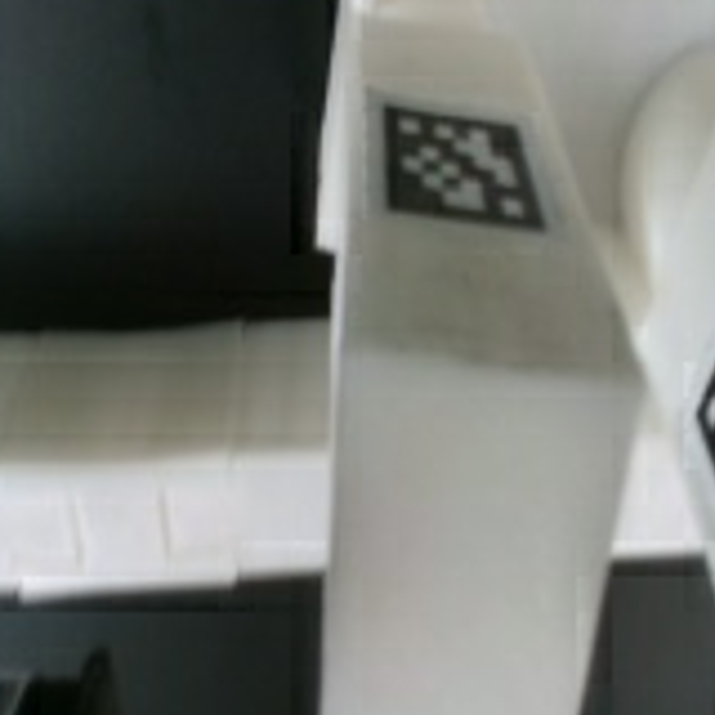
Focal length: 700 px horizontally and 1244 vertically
Question: What is the distance between the point at x=167, y=435 and the point at x=46, y=377, measured point to point in m? Roughly is fine. Answer in JSON.
Answer: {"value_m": 0.04}

Question: what is distance of the point at x=256, y=462 to the camera
Measure in m. Roughly is fine. Answer in JSON.
Answer: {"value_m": 0.16}

Question: For this image, determine the depth of the point at x=297, y=520. Measure in m. Roughly is fine. Answer in JSON.
Answer: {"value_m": 0.16}

Question: Range to the point at x=261, y=618 in m? Roughly is fine. Answer in JSON.
Answer: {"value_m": 0.22}

Question: Which one is farther, camera-wise: the point at x=502, y=234 or the point at x=641, y=659? Answer in JSON.
Answer: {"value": "point at x=641, y=659"}

Question: In this picture, how far from the camera is the point at x=46, y=377 in m? Roughly is fine. Answer in JSON.
Answer: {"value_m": 0.18}

Question: Please report the distance between the lens and the point at x=167, y=435. Measure in m. Roughly is fine. Answer in JSON.
Answer: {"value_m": 0.16}

